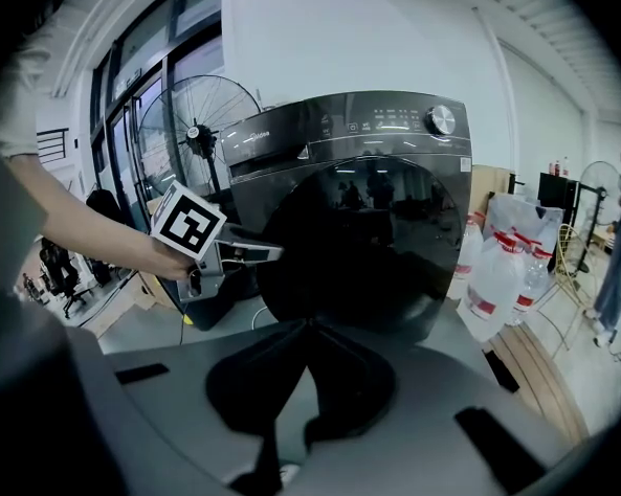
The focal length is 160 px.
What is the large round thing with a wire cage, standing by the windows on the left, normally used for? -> Blowing air to cool people
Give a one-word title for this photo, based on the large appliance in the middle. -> Washer
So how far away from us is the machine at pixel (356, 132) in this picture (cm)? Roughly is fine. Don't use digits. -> twenty-six centimetres
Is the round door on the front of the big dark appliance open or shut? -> Shut
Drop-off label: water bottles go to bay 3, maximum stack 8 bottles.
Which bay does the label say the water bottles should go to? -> Bay 3
